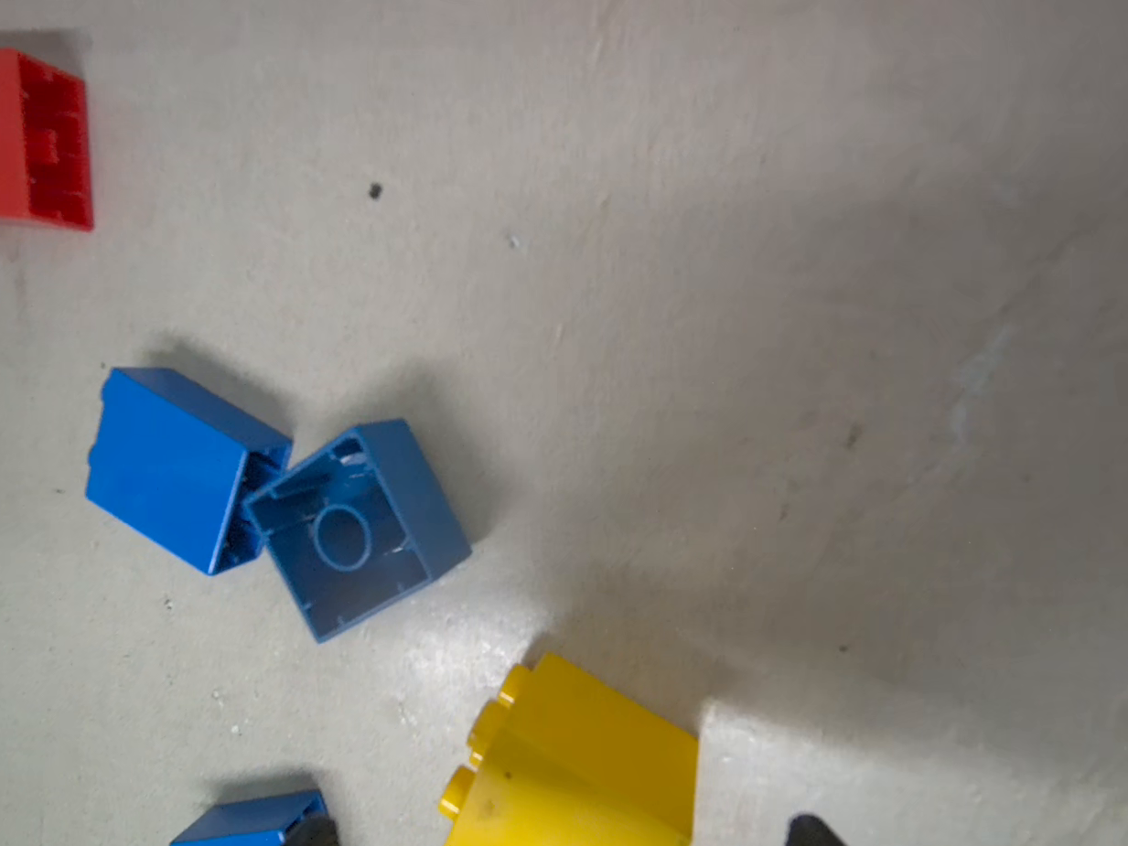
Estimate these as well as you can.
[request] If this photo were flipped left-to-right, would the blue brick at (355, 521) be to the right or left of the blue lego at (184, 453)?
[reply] left
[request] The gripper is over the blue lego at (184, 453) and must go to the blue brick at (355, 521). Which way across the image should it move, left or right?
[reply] right
